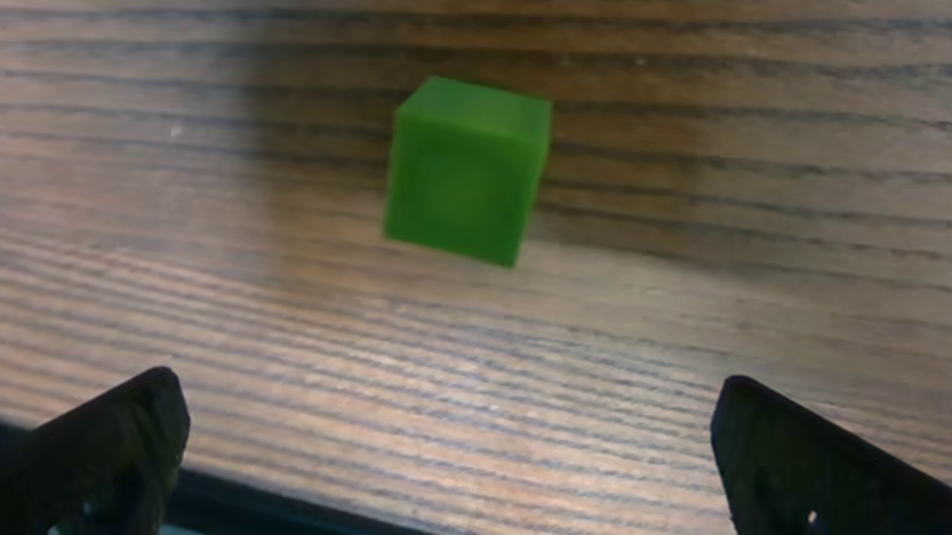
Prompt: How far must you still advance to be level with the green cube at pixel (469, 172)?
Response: about 2.2 cm

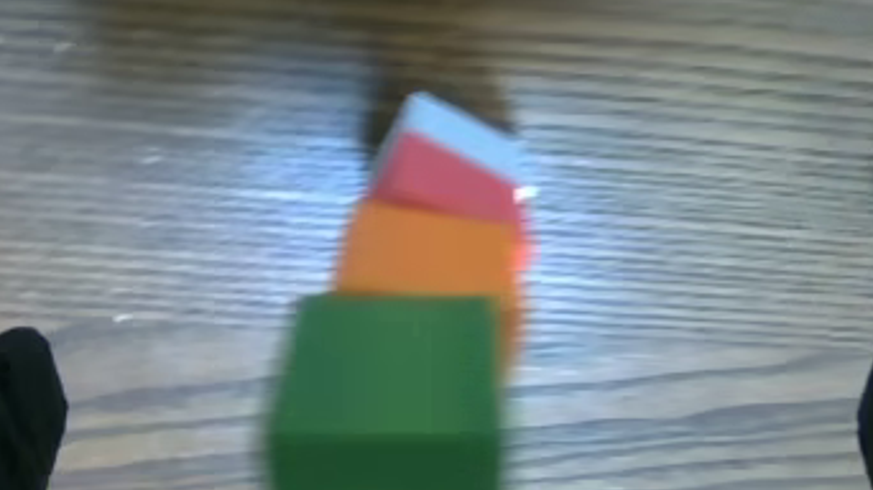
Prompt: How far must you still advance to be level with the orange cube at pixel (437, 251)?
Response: about 2.4 cm

